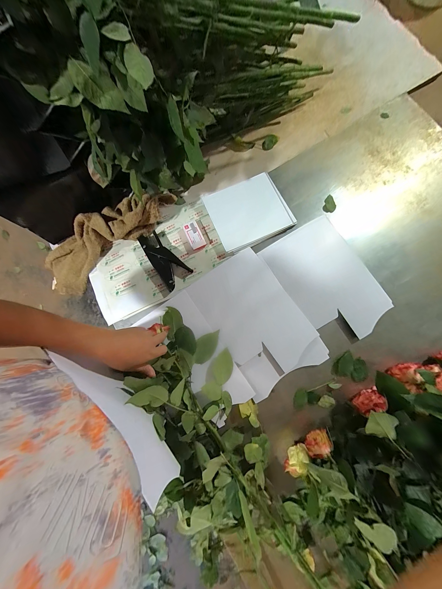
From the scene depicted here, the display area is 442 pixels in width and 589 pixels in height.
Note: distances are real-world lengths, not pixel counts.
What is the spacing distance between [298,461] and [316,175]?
654 mm

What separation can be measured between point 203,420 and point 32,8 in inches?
26.03

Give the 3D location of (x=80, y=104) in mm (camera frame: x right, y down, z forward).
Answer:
(-211, -286, 311)

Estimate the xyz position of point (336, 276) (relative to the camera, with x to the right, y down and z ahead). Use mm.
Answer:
(271, -43, 485)

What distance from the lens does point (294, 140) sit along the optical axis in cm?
59.1

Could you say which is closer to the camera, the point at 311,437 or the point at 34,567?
the point at 34,567

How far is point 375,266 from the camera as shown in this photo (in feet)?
1.63

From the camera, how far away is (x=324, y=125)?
58.6 centimetres

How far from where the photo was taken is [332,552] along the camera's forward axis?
0.40m

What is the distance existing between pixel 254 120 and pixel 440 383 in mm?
732

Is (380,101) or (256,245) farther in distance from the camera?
(380,101)

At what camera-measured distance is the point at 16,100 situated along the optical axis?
0.983ft

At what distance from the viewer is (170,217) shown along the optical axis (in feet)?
1.79

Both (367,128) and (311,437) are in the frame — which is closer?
(311,437)

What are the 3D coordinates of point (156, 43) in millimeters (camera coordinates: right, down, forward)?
(-118, -457, 376)

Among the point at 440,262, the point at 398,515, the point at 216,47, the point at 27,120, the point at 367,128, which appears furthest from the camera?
the point at 367,128

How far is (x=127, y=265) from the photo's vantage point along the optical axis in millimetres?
519

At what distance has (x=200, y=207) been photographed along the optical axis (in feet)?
1.78

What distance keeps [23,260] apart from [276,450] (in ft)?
5.67

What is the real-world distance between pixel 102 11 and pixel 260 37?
0.36 metres

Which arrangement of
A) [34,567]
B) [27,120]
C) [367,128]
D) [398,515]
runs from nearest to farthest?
1. [34,567]
2. [27,120]
3. [398,515]
4. [367,128]

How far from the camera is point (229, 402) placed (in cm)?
43.6

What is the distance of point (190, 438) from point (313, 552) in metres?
0.33
